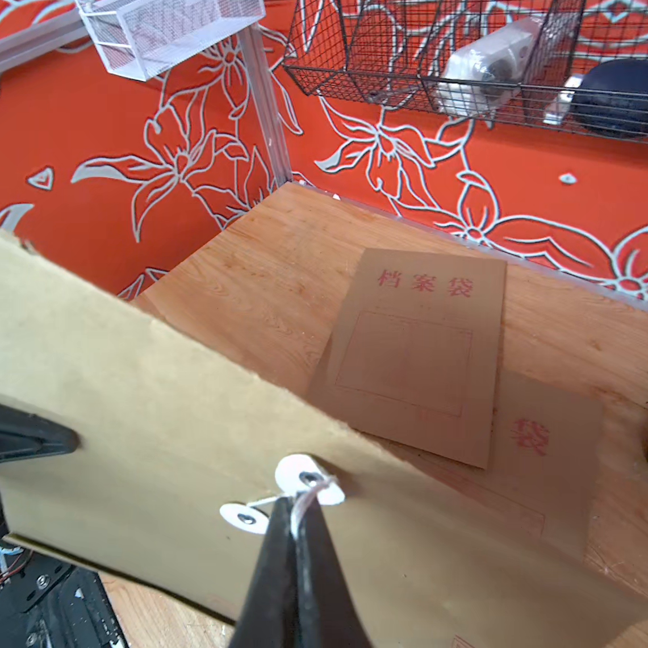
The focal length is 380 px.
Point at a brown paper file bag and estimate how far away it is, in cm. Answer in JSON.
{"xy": [415, 339], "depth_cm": 56.9}
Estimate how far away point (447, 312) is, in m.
0.590
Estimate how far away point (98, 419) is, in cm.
14.8
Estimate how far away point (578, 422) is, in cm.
44.5
